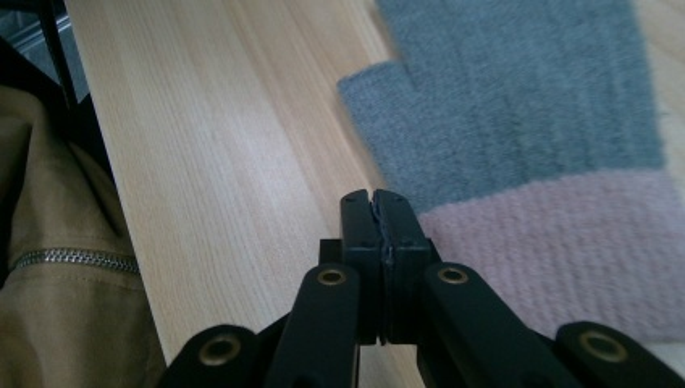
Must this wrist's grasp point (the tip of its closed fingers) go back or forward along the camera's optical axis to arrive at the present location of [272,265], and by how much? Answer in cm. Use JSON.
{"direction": "forward", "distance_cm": 2.6}

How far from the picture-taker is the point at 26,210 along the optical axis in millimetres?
176

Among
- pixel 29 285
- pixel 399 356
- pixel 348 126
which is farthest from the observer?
pixel 29 285

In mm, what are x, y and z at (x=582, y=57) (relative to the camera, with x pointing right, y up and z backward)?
(89, 51, -128)

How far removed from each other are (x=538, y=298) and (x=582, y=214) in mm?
41

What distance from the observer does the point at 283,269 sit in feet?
0.448

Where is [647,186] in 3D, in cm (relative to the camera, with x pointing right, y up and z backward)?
(9.8, 0.3, -11.1)

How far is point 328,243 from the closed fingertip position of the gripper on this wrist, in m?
0.024

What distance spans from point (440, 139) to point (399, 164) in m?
0.017

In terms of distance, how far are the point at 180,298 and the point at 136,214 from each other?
0.144 feet

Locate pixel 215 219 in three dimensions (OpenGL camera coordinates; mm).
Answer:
(-53, -10, -147)

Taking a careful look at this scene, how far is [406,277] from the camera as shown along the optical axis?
0.077m

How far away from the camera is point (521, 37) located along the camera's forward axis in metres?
0.134

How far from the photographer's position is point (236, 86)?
16.0 cm

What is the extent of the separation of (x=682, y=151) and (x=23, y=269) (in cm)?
28.1

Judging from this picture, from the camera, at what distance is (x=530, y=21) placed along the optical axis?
135 millimetres

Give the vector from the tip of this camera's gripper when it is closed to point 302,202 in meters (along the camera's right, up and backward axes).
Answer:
(-0.024, 0.005, -0.029)

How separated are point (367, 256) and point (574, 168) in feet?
0.285

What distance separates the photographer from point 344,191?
5.47 inches

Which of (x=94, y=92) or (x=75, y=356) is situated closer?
(x=75, y=356)

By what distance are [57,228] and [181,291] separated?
8.3 cm

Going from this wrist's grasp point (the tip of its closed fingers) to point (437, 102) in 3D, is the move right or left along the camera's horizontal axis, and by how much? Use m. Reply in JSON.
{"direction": "right", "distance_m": 0.028}

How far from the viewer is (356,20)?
0.511 ft

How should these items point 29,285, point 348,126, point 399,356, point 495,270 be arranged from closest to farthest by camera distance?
point 495,270 < point 399,356 < point 348,126 < point 29,285

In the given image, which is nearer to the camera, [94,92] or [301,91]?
[301,91]

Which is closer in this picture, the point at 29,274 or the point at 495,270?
the point at 495,270

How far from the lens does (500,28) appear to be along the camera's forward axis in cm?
13.7
